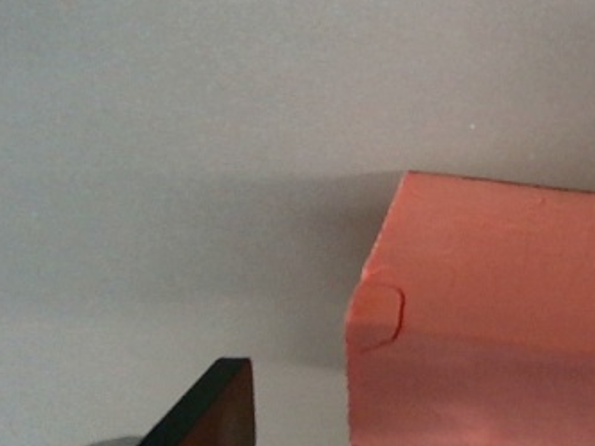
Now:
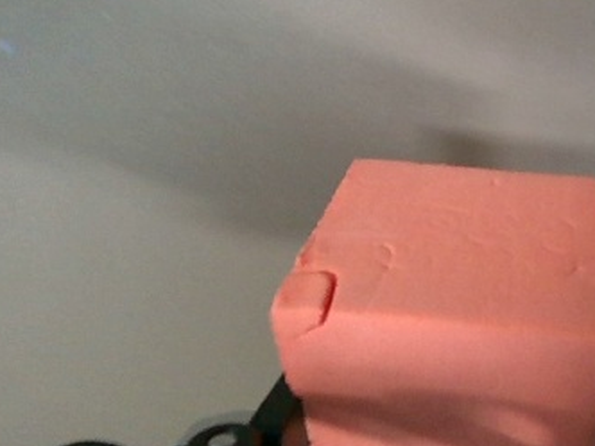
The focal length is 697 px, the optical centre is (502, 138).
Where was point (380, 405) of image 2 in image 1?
moved
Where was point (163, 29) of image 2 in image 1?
[537, 121]
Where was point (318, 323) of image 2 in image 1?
moved
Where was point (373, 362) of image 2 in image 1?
moved
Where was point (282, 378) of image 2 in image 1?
on the gripper
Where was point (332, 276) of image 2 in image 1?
moved
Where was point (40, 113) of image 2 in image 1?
hidden
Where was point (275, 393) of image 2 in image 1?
on the gripper
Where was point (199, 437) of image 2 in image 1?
on the gripper
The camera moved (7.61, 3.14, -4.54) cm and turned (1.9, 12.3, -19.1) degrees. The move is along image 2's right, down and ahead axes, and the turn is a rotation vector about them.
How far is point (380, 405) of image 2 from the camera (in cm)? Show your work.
Same point in image 1: it moved, so can't triangulate
Depth by eye: about 12.6 cm
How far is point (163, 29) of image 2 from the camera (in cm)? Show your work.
Same point in image 1: (537, 121)
Lens distortion: small
Corrected for the turn = (537, 121) rotated by (-1.9, -12.3, 19.1) degrees = (389, 131)
Parallax in x = 389 - 163 = 226 px
Pixels from centre = 389 - 502 = -113 px
Depth = (focal length * move right - pixels from centre * move ahead) / parallax = (697 * 7.61 - (-113) * (-4.54)) / 226 = (5304.17 - 513.02) / 226 = 4791.15 / 226 = 21.2 cm
